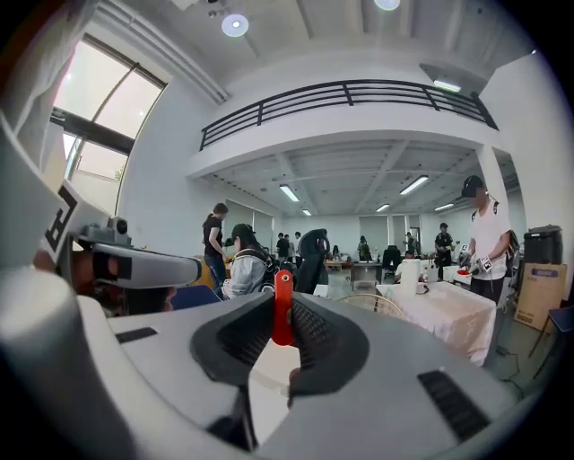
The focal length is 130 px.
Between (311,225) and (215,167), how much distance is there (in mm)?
3461

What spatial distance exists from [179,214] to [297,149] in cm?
251.6

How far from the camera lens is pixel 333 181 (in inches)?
131.77

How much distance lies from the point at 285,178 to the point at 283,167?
2.436ft

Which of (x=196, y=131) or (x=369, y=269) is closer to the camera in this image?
(x=196, y=131)

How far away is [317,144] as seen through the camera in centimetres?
162.1

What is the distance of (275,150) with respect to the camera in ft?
5.856

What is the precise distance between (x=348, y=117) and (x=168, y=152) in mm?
3076

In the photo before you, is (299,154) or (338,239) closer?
(299,154)

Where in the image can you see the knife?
(282, 307)

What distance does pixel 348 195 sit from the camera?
413.8 centimetres

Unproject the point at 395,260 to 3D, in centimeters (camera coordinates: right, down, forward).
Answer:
(349.3, 105.8, 356.2)

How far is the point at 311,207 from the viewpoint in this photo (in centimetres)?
455.8

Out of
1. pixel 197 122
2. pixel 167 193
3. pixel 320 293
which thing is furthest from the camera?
pixel 197 122

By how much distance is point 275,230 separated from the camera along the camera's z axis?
16.520 feet

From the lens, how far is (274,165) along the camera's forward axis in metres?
2.649

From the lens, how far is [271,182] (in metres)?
3.407

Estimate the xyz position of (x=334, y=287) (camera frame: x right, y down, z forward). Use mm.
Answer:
(1400, 1674, 3523)
